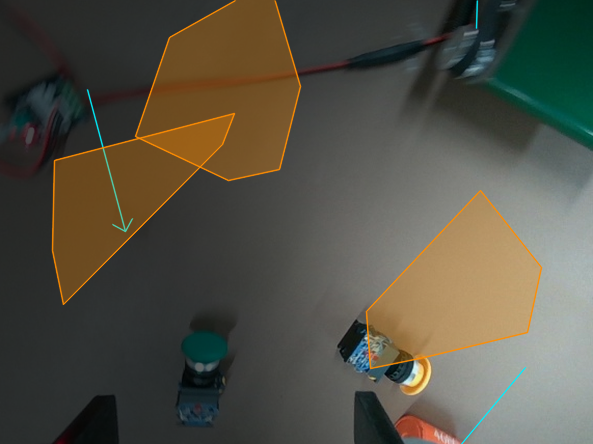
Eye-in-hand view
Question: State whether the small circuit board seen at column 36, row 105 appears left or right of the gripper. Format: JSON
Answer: {"answer": "left"}

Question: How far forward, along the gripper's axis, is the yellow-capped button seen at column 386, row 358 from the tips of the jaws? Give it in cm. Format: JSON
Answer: {"answer_cm": 18.0}

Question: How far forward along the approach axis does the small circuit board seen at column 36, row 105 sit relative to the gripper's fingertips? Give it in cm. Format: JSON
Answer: {"answer_cm": 12.4}

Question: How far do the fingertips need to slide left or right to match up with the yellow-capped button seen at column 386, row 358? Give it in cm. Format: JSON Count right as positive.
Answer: {"right_cm": 11.6}

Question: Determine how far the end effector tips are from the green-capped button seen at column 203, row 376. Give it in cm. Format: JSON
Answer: {"answer_cm": 17.7}

